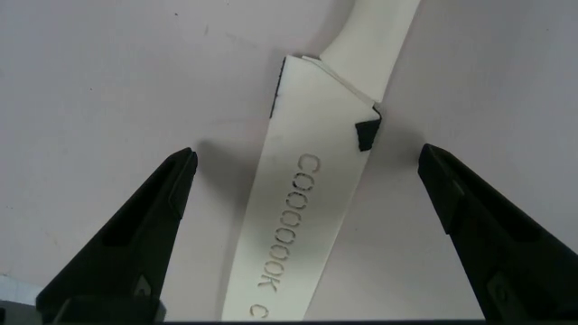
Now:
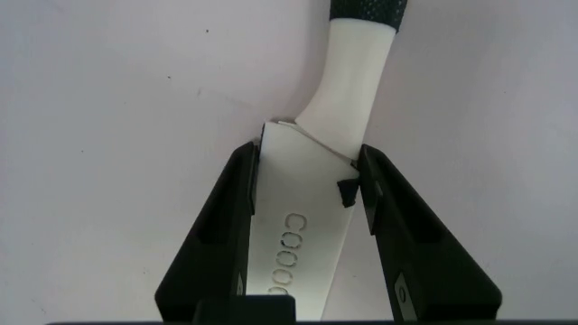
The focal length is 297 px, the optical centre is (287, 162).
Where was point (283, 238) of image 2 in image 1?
[295, 179]
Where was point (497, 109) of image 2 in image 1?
[522, 57]
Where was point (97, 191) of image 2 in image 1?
[121, 124]
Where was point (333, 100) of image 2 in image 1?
[353, 40]
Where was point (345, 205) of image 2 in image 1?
[361, 148]
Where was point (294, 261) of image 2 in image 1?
[304, 203]
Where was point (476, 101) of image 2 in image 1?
[501, 48]
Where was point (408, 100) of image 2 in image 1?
[429, 44]
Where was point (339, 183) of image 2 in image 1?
[357, 125]
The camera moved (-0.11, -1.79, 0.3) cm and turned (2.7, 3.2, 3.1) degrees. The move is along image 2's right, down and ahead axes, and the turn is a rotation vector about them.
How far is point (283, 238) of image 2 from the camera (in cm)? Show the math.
Match in image 1: (295, 179)
Lens distortion: small
Without the rotation = (295, 179) rotated by (-2.7, -3.2, -3.1) degrees = (280, 193)
Disparity in y = 193 - 238 = -45 px
Pixels from centre = 193 - 162 = 31 px
Depth = (focal length · move down - pixels from centre · move ahead) / disparity = (297 · (-1.79) - 31 · 0.3) / (-45) = (-531.63 - 9.3) / (-45) = -540.93 / (-45) = 12.0 cm
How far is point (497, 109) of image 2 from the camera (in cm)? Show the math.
Match in image 1: (522, 57)
Lens distortion: small
Without the rotation = (522, 57) rotated by (-2.7, -3.2, -3.1) degrees = (488, 65)
Disparity in y = 65 - 109 = -44 px
Pixels from centre = 65 - 162 = -97 px
Depth = (focal length · move down - pixels from centre · move ahead) / disparity = (297 · (-1.79) - (-97) · 0.3) / (-44) = (-531.63 - (-29.1)) / (-44) = -502.53 / (-44) = 11.4 cm
